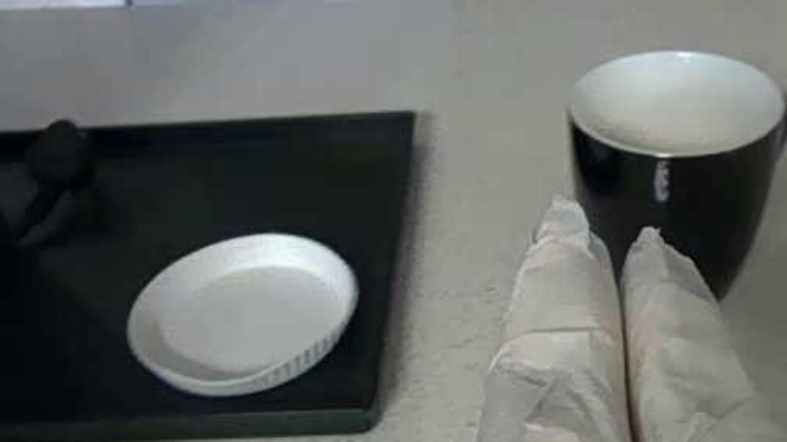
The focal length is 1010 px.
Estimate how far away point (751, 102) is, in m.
0.42
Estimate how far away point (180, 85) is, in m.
0.61
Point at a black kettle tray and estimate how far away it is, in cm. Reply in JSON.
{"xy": [28, 378], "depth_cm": 41.9}
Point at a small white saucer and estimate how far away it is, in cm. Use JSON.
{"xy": [244, 311], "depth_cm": 44.2}
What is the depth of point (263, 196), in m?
0.52
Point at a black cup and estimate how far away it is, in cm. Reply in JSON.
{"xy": [639, 191], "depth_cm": 39.8}
